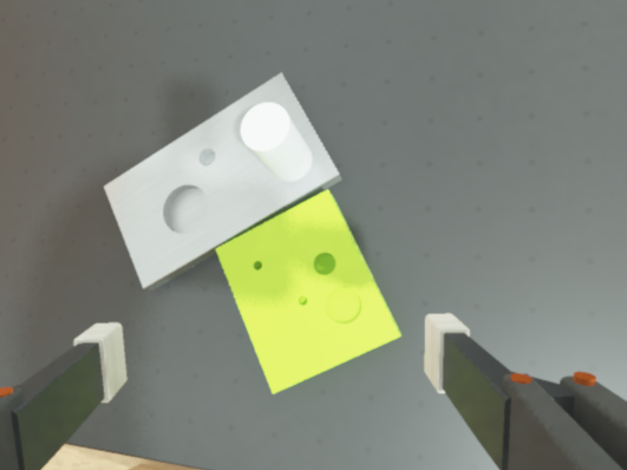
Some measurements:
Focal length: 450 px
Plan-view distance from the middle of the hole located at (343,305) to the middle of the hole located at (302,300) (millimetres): 25
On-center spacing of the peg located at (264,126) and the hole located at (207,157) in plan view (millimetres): 64
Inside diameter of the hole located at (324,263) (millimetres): 14
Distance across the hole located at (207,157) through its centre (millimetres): 13
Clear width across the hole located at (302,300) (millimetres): 6
